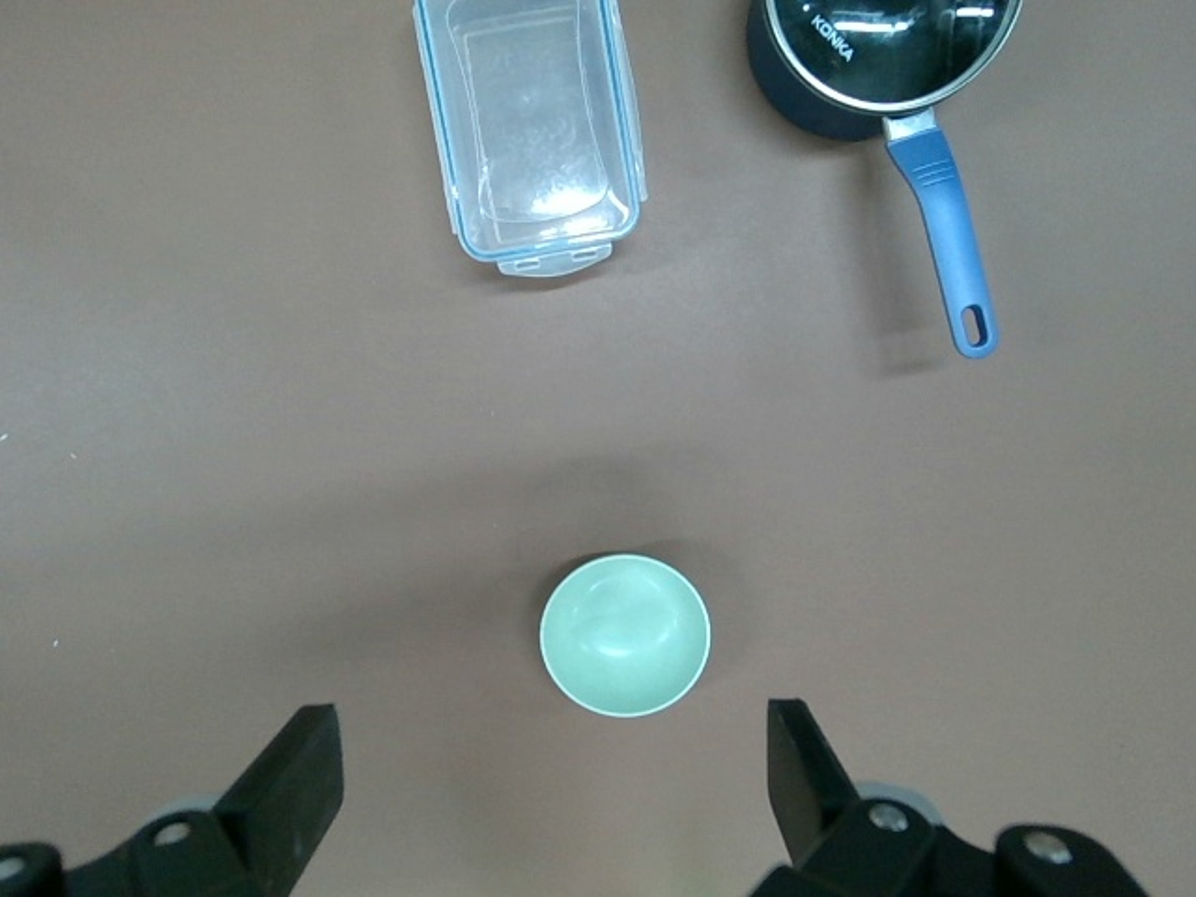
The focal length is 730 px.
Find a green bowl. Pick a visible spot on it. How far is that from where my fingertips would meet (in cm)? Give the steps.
Where the fingertips would meet: at (555, 714), depth ≈ 16.4 cm
Green bowl: at (625, 626), depth ≈ 61.6 cm
Forward = object depth - fingertip depth = 61.6 - 16.4 = 45.2 cm
Right of the fingertips ≈ 3.0 cm
Down from the fingertips ≈ 9.0 cm
Straight-line distance = sqrt(forward^2 + right^2 + down^2) = sqrt(45.2^2 + 3.0^2 + 9.0^2) = 46.2 cm
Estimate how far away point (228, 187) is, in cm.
57.1
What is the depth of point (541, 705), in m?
0.63
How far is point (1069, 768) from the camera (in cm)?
63.3
